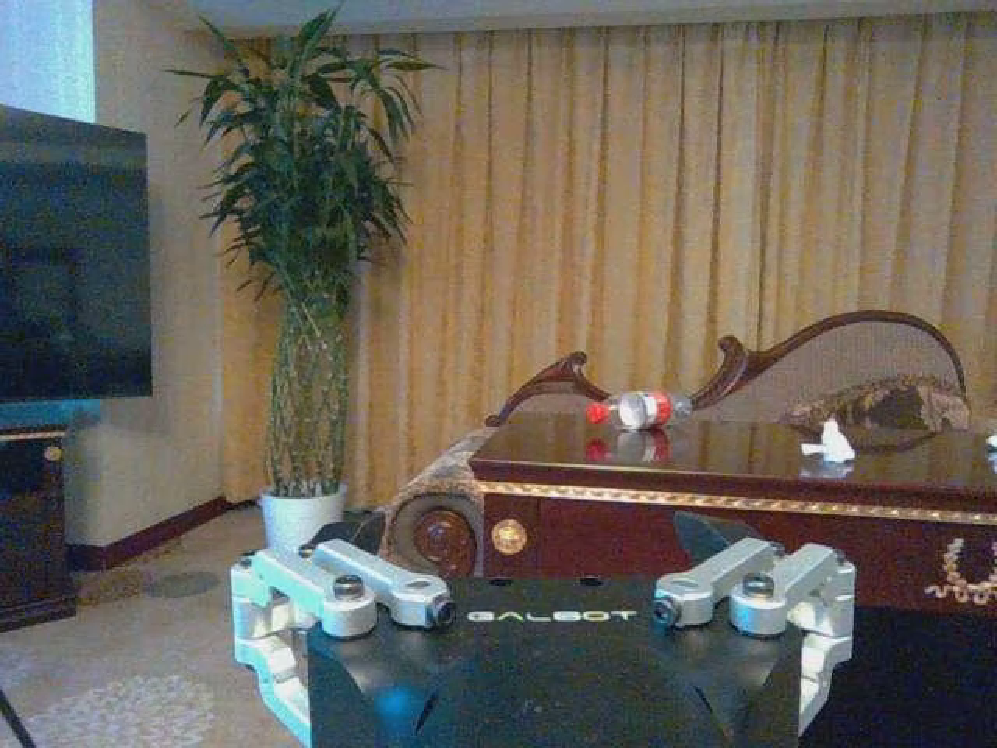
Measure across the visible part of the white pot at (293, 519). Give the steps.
Real size: about 28.2 cm
Edge pixels: (265, 524), (342, 513)
Apparent size = sqrt((342 - 265)^2 + (524 - 513)^2) = 78 px
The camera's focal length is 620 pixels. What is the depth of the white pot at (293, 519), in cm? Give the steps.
Depth = focal length * real size / apparent size = 620 * 28.2 / 78 = 224.2 cm
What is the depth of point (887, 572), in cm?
71.6
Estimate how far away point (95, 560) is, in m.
2.394
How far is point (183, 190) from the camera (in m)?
2.759
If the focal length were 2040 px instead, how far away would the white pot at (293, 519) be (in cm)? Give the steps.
Depth = focal length * real size / apparent size = 2040 * 28.2 / 78 = 737.5 cm
